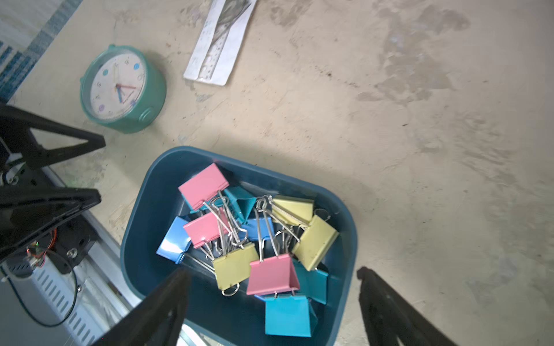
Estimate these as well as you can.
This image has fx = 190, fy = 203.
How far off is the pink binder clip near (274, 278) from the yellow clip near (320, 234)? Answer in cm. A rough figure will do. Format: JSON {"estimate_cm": 7}
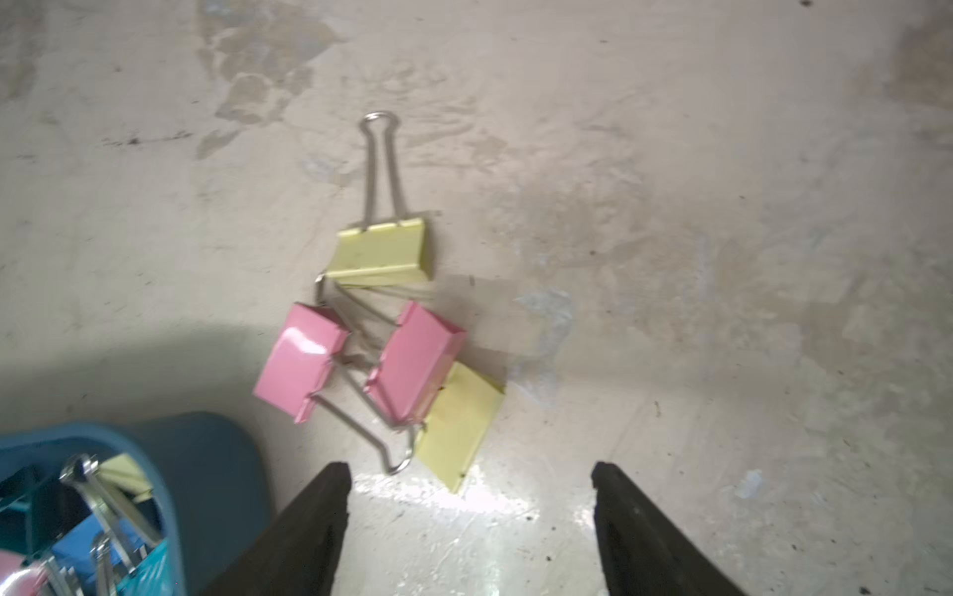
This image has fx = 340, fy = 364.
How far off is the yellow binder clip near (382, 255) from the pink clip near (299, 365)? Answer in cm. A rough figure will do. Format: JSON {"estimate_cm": 7}
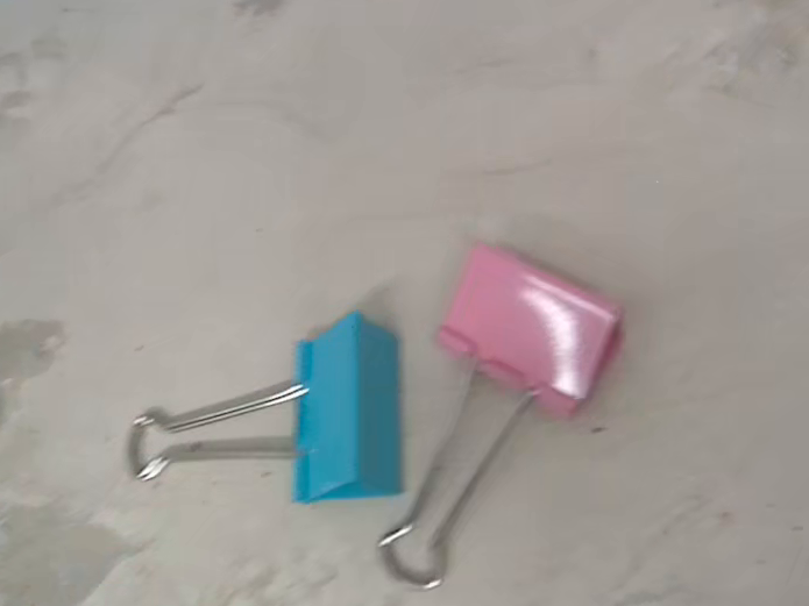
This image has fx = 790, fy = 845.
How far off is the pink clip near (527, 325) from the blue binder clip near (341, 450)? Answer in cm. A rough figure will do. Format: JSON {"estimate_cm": 7}
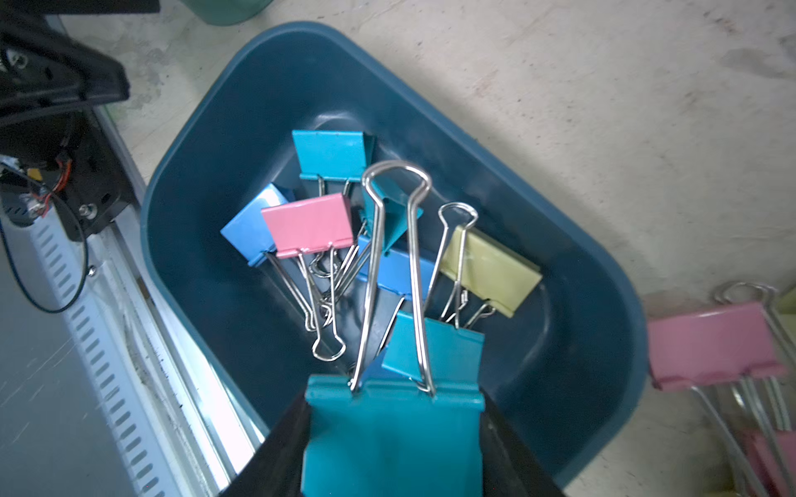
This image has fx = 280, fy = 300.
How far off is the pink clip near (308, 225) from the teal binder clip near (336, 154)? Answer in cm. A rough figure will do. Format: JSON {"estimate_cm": 5}
